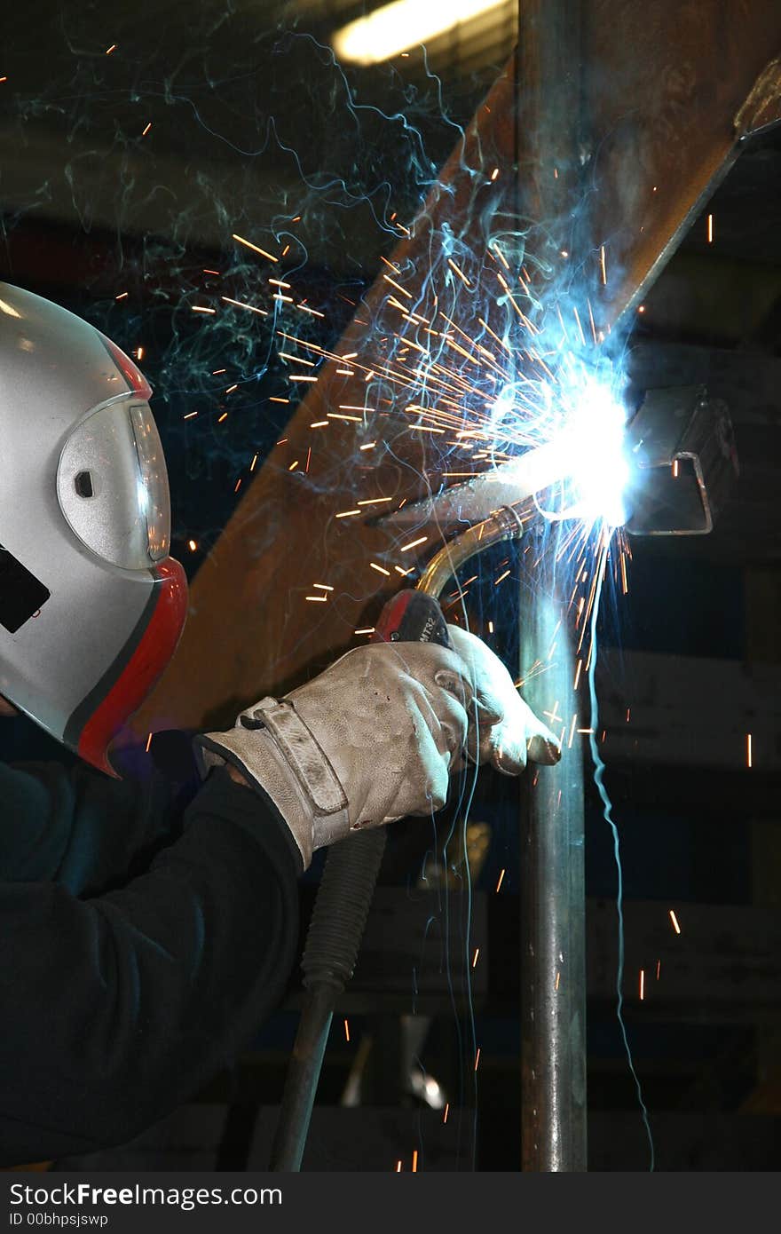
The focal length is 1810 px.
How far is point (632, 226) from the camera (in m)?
1.47
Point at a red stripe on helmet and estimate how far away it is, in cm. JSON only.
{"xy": [139, 665], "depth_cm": 139.9}
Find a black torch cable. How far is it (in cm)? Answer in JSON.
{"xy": [326, 980], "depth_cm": 127.8}
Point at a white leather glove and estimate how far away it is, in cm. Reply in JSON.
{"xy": [376, 736], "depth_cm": 129.0}
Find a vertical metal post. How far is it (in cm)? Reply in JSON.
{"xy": [550, 911], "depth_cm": 147.1}
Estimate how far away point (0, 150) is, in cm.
195.8
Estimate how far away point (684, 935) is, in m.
1.92
